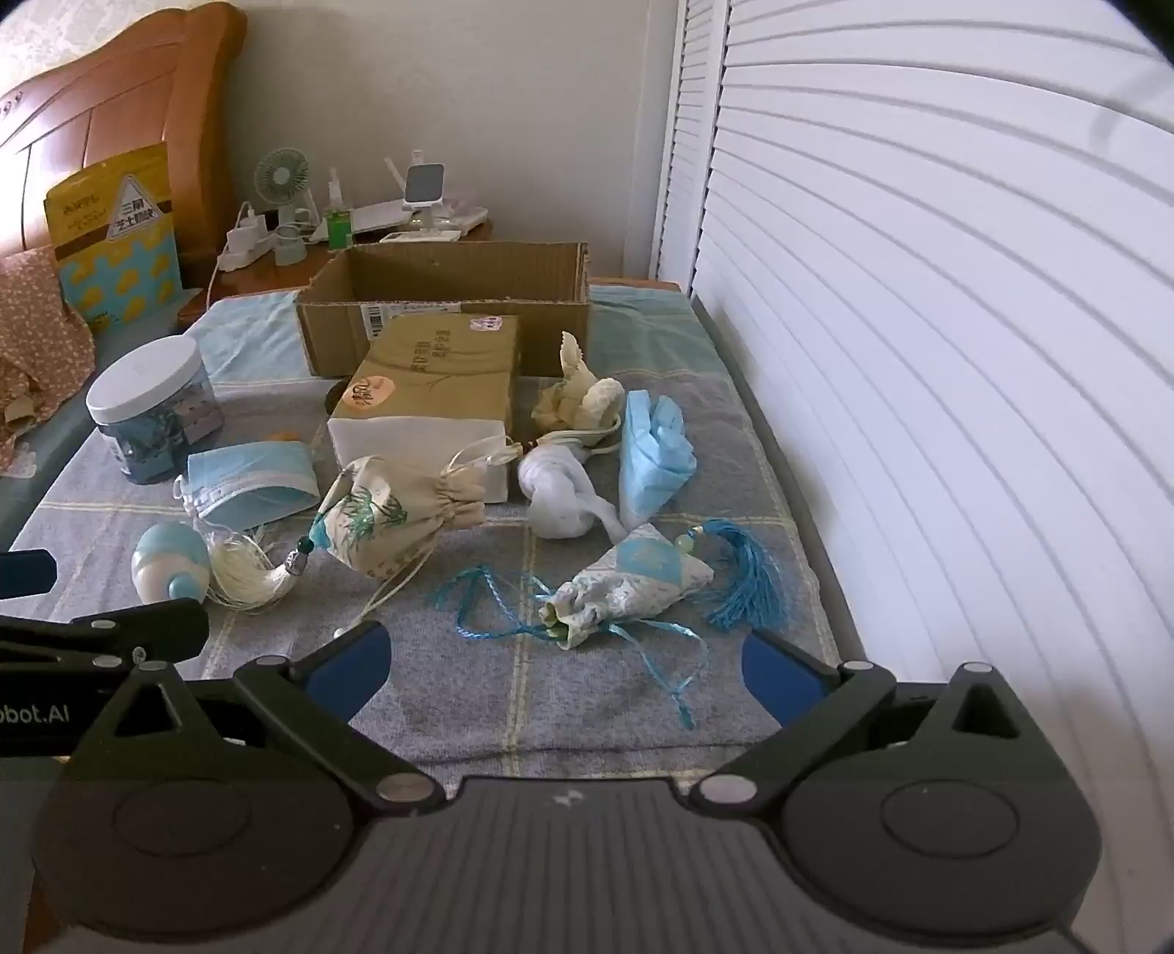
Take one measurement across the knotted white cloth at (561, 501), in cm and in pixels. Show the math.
Real size ~ 5.1 cm
Edges: (530, 451), (582, 535)
Size in the image = sqrt((582 - 530)**2 + (535 - 451)**2) = 99 px
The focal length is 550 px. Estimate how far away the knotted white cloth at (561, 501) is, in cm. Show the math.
Depth = focal length * real size / size in the image = 550 * 5.1 / 99 = 28.3 cm
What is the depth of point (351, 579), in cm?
26.2
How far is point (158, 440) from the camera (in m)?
0.301
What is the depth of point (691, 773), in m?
0.195
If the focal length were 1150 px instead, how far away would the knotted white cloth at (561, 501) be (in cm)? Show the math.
Depth = focal length * real size / size in the image = 1150 * 5.1 / 99 = 59.2 cm
